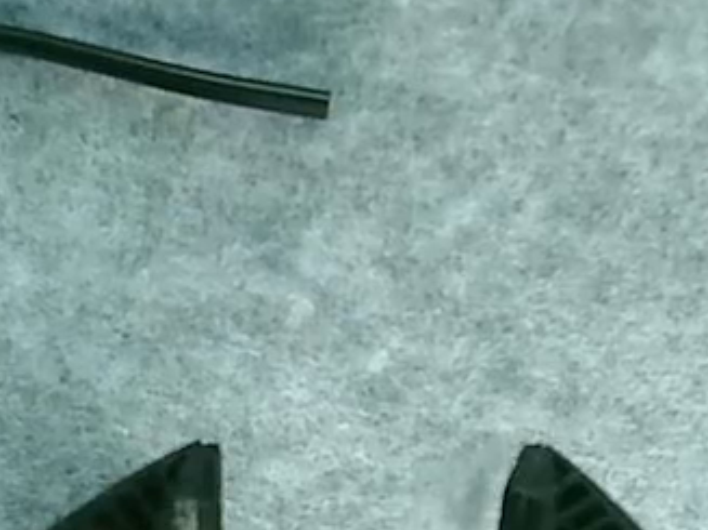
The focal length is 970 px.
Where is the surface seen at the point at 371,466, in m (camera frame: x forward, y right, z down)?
(0.190, 0.003, 0.039)

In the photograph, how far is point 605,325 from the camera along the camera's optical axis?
181mm

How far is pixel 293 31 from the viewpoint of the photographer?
0.158 m

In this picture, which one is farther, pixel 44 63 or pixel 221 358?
pixel 221 358

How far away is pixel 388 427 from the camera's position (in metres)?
0.187

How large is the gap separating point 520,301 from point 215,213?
57 mm

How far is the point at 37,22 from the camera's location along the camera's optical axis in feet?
0.513

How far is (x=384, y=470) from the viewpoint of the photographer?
0.190m

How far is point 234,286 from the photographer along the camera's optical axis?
0.573 feet

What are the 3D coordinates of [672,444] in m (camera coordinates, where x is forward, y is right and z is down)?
(0.191, 0.061, 0.035)

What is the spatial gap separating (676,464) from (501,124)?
7.7 centimetres

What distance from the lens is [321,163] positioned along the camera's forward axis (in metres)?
0.166

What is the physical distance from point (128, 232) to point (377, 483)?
0.069 meters

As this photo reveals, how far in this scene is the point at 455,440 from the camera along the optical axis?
0.188 metres

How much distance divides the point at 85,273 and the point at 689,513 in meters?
0.126

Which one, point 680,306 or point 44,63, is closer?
point 44,63

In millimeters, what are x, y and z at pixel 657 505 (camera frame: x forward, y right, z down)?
(196, 60, 47)

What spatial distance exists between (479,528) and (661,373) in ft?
0.154

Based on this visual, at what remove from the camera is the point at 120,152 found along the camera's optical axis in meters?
0.165

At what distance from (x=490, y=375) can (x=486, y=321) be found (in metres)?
0.011
